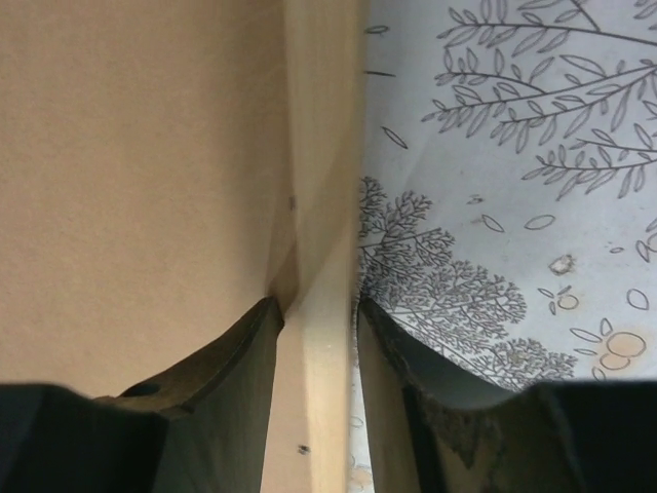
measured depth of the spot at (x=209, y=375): 8 centimetres.
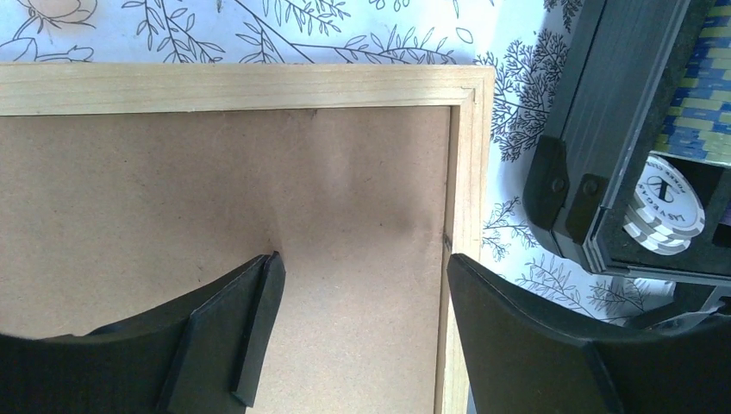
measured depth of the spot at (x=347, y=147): 15 centimetres.
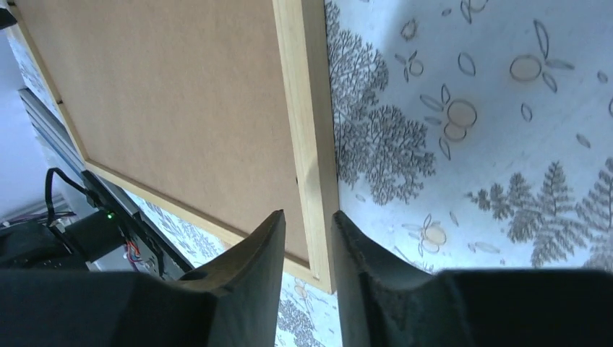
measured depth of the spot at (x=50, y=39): 31 centimetres.
